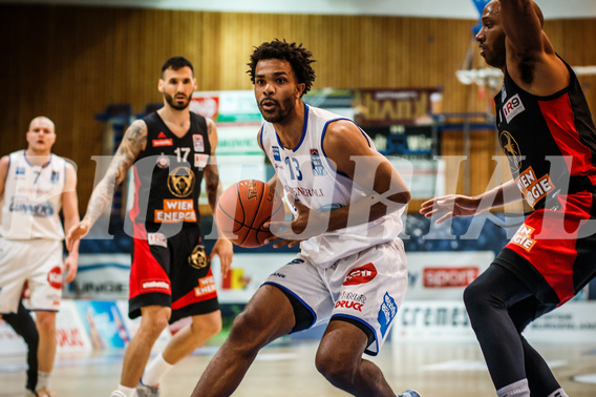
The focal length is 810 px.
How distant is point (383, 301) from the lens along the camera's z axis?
3897 mm

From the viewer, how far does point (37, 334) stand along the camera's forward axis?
7.90m

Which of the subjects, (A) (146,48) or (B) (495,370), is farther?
(A) (146,48)

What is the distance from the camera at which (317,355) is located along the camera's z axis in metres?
3.70

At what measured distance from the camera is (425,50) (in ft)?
74.1

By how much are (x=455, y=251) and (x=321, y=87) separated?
24.0 feet

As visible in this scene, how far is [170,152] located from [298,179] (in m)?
1.90

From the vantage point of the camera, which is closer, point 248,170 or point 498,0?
point 498,0

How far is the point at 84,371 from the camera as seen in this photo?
402 inches

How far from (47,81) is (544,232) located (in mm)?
21792

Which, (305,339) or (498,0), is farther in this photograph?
(305,339)

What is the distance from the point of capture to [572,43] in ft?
72.0

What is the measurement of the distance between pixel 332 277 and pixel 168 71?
7.89 feet

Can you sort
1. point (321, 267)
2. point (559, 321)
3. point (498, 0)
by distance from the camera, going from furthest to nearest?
point (559, 321) > point (321, 267) > point (498, 0)

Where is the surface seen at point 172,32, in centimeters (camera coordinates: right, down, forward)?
(-358, -475, 2316)

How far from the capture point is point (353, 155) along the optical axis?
3.93 m

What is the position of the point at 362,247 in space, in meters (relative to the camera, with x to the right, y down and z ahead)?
(0.32, 0.24, 4.02)

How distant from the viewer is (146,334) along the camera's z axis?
526 centimetres

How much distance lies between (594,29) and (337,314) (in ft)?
66.8

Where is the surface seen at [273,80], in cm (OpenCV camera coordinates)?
(-12, -58, 399)

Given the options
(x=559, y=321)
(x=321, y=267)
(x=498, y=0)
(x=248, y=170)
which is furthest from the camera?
(x=248, y=170)

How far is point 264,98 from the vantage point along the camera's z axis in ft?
13.0

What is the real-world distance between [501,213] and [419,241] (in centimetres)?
292
